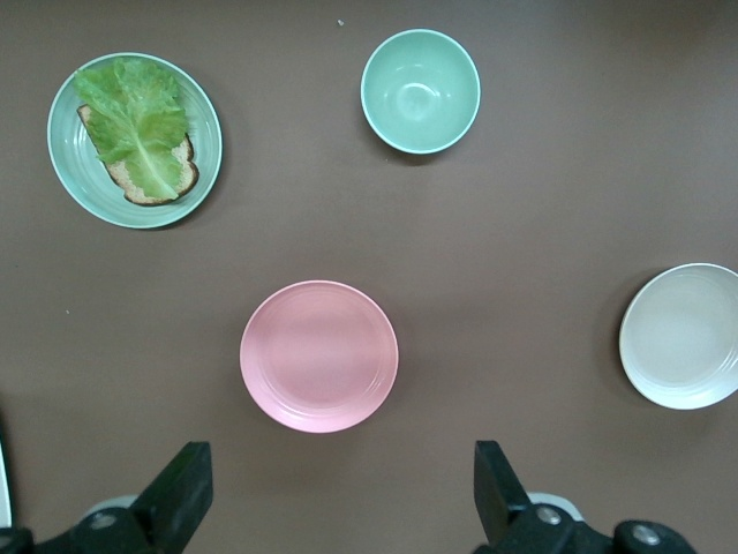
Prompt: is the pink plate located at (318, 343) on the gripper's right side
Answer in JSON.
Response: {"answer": false}

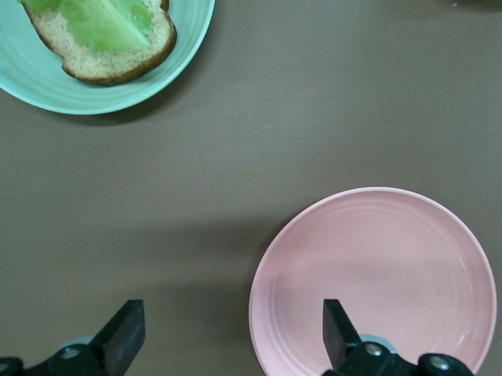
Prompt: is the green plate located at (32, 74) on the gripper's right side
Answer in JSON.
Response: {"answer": false}

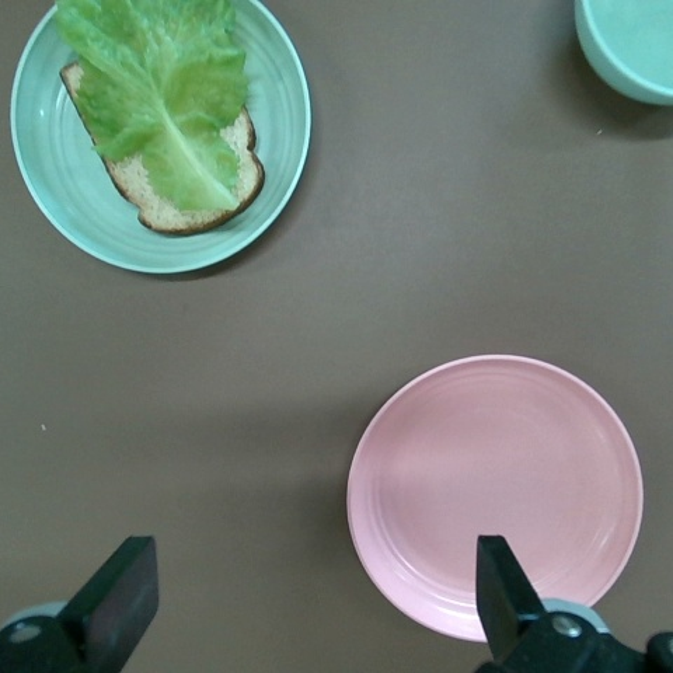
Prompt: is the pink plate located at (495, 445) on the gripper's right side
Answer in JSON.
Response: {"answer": true}

